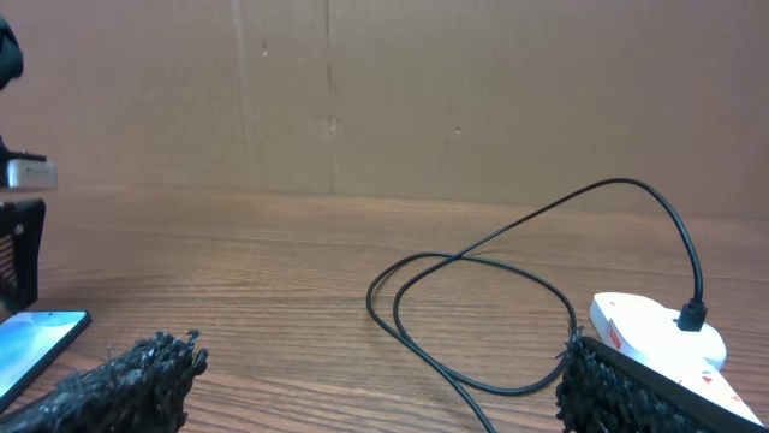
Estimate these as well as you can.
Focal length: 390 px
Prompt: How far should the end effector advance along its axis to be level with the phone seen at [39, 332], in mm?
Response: ~204 millimeters

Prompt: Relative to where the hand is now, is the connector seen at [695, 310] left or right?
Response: Right

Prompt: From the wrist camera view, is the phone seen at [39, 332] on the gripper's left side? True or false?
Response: True

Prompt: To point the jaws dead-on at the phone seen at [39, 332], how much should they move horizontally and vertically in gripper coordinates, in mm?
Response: Left by 316 millimeters, down by 175 millimeters

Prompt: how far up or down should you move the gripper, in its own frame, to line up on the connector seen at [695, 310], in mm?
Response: Down by 111 millimeters

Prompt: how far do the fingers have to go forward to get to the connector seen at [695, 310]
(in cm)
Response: ~16 centimeters

